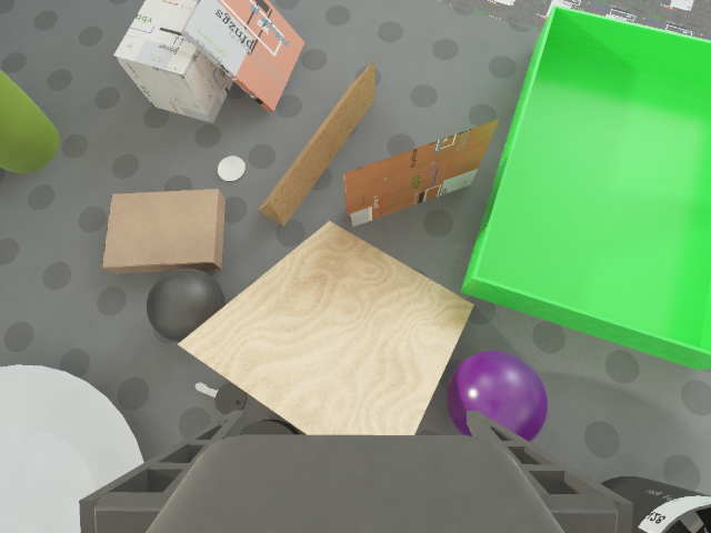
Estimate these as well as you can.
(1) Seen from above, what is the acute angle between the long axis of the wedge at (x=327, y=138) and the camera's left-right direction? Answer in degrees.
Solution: About 57°
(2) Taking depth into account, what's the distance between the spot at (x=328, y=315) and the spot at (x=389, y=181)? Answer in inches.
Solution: About 4.2 inches
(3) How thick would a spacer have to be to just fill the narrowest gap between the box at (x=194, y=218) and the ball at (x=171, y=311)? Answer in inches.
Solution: About 0.3 inches
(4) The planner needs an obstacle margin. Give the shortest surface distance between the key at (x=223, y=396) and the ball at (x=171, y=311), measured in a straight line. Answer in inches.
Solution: About 1.4 inches
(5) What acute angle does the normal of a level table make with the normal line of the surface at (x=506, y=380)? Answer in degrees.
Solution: About 22°
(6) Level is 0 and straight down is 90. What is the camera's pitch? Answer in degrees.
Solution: About 74°
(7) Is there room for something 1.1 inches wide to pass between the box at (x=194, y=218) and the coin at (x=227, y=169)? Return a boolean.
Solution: False
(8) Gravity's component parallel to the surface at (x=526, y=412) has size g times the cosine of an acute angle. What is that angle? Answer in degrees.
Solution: About 67°
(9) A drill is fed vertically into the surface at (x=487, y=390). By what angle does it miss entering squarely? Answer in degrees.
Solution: About 24°
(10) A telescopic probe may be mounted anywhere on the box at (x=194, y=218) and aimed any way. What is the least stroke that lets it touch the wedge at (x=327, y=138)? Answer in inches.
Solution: About 1.2 inches
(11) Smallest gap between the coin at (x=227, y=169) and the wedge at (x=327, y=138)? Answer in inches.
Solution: About 1.2 inches
